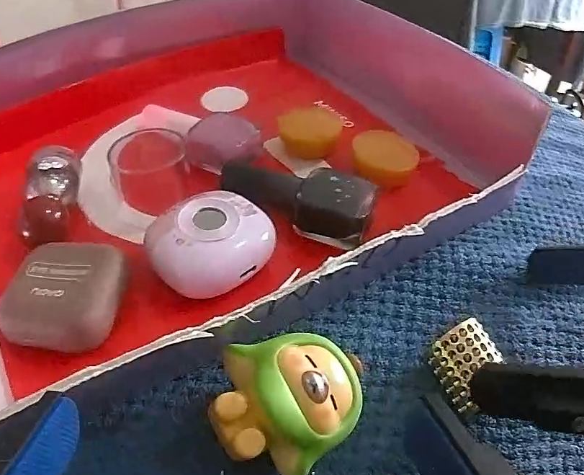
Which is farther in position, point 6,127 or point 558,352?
point 6,127

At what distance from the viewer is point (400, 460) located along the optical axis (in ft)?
0.454

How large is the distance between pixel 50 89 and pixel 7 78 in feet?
0.103

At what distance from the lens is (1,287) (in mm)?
172

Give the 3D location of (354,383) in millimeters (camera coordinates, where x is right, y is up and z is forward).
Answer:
(20, -44, 132)

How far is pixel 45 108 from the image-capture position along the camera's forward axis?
24.7 cm

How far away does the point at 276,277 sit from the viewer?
0.191 meters

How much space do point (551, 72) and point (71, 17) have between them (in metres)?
2.045

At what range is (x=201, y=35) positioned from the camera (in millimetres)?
298

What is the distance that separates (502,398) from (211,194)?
14.0 centimetres

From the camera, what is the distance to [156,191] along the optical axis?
0.725 ft

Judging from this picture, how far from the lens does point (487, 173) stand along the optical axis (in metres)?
0.257

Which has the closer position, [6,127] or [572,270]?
[572,270]

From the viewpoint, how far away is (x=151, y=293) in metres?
0.175

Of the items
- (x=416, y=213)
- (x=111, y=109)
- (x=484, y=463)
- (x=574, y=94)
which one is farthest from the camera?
(x=574, y=94)

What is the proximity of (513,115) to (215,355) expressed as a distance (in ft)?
0.670

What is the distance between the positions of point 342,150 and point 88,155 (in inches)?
5.96

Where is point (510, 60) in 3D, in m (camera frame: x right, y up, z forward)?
(1.115, 0.894, 1.926)

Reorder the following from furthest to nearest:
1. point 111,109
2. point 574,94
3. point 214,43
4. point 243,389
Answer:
point 574,94 > point 214,43 > point 111,109 > point 243,389

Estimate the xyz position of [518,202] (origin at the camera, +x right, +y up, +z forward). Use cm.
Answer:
(14.0, 2.4, 25.1)

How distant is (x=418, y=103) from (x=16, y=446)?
28.9 cm

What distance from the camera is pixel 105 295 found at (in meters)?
0.152

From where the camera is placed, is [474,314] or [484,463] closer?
[484,463]
